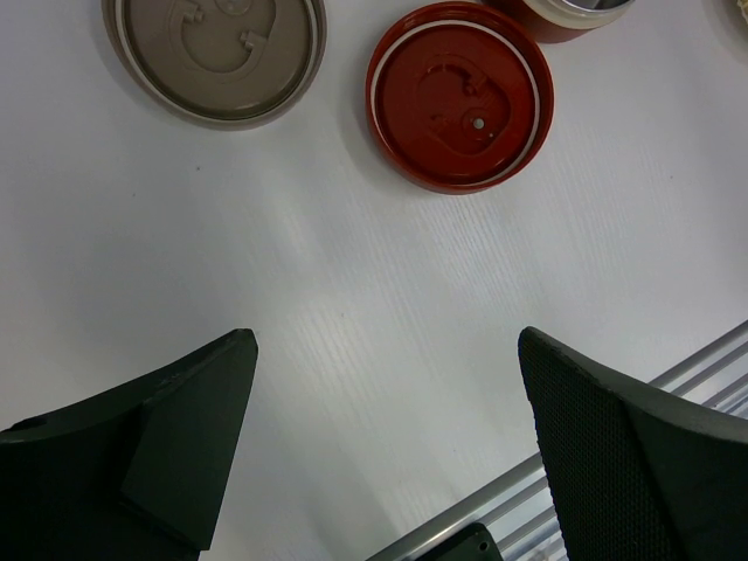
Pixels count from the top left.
required lateral move for the grey-brown lid near 229,63	left
left or right from the gripper to the red lid near 461,87	right
fingertip approach distance the red lid near 461,87	7.9 inches
